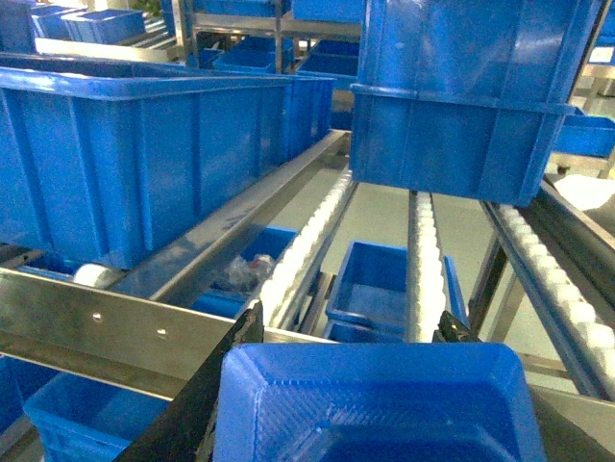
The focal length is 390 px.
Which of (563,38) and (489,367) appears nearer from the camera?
(489,367)

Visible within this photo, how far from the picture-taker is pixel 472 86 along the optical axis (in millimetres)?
604

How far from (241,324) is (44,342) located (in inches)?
12.37

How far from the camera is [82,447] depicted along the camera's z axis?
61.7cm

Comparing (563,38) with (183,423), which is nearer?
(183,423)

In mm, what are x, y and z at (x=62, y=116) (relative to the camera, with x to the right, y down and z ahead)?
(-198, -97, 301)

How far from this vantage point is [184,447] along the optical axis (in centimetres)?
6.0

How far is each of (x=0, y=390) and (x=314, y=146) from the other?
78.3 centimetres

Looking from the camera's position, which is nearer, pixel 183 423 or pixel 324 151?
pixel 183 423

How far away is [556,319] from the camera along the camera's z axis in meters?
0.39

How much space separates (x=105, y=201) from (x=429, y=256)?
1.131 ft

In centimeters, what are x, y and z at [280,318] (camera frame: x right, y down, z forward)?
(-3.2, 6.8, 34.0)

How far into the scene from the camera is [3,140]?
325mm

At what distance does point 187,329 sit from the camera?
0.29 metres

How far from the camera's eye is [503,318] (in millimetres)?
1092

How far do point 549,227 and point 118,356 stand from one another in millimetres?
628

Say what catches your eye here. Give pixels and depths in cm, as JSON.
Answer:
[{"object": "white roller tracks", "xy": [303, 249], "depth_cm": 45.4}, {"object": "large open-top blue bin", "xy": [125, 164], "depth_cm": 33.1}]

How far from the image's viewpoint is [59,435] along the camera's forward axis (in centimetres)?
62.5
